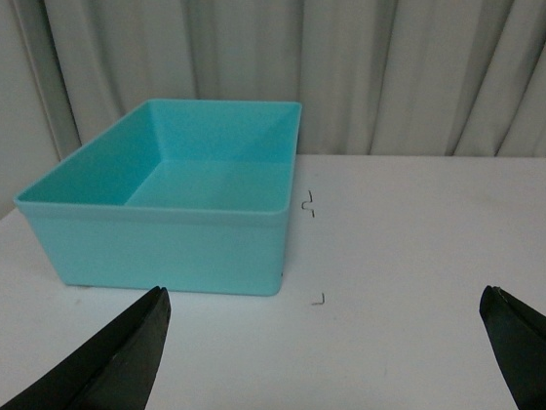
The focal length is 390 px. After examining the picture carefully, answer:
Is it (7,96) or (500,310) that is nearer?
(500,310)

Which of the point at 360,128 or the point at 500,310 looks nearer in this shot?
the point at 500,310

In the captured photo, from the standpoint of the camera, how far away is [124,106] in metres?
0.633

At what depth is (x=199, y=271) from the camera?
1.263 feet

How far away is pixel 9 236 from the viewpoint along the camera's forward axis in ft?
1.674

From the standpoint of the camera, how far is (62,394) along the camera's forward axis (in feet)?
0.217

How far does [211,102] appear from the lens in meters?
0.604

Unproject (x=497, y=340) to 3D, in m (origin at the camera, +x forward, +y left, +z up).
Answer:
(0.093, -0.055, -0.033)

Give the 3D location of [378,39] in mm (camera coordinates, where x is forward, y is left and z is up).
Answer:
(558, -153, 239)

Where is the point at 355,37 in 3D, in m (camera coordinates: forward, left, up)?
(0.548, -0.117, 0.237)

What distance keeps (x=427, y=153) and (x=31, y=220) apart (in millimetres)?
560

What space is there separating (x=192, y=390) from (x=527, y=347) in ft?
0.972

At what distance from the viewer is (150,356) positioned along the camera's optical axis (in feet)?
0.298

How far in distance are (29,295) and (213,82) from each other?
383 millimetres

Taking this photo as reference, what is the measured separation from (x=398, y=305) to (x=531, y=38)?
1.454 feet

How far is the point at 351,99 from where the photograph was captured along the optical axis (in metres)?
0.600

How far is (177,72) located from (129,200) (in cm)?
20.4

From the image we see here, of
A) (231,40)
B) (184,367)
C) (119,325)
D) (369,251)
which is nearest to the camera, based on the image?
(119,325)

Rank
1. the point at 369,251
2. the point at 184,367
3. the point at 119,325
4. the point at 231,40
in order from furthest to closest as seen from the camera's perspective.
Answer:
the point at 231,40 → the point at 369,251 → the point at 184,367 → the point at 119,325

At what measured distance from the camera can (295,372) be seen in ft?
1.107

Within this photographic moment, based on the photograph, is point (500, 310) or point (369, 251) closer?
point (500, 310)

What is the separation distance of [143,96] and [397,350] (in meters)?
0.517

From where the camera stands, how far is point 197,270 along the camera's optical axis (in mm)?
385
